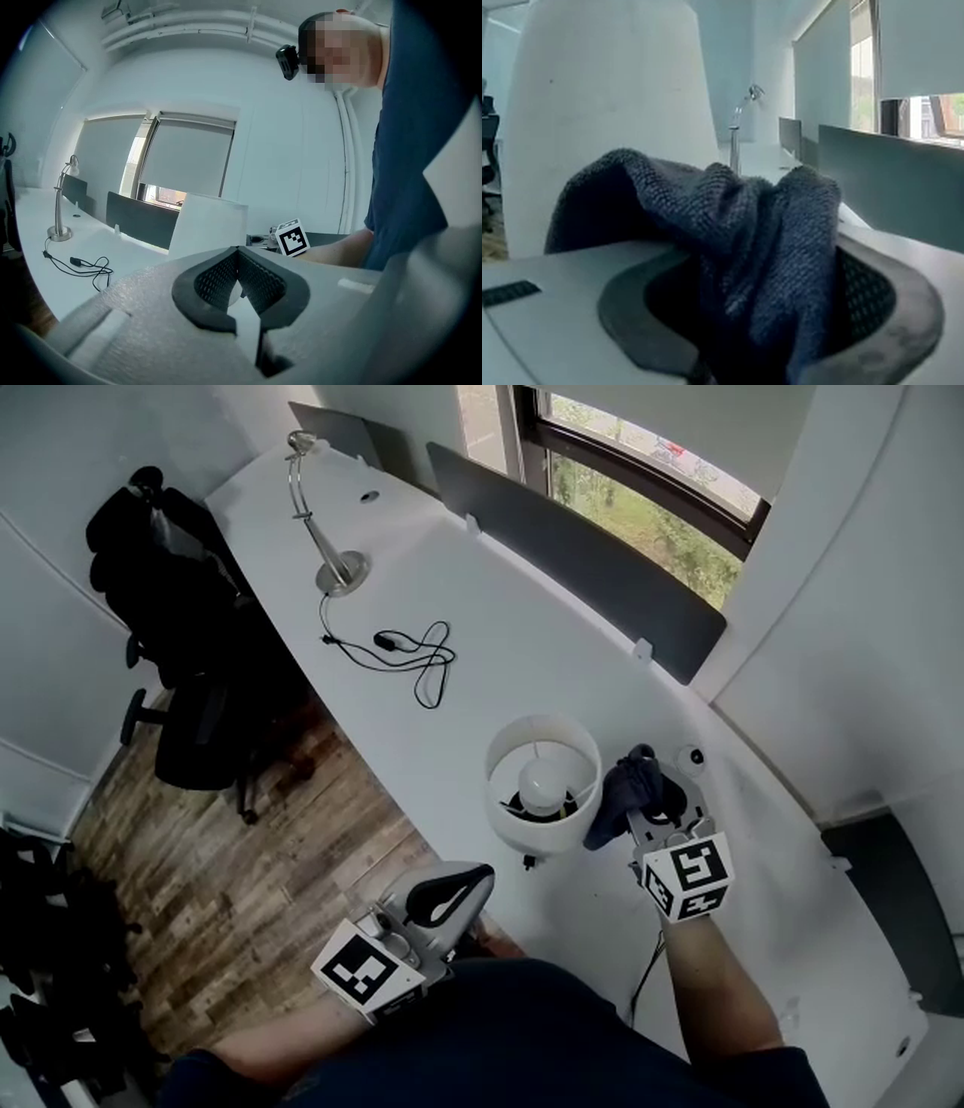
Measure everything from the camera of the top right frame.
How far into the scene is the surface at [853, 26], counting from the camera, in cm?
Maybe 81 cm.

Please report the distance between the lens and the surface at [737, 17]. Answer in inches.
I'd say 79 in.

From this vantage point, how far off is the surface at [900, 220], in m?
Roughly 0.43 m.

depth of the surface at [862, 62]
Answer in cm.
Maybe 86 cm.

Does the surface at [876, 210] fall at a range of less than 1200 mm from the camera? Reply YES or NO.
YES

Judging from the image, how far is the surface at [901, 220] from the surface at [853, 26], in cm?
That's roughly 95 cm.

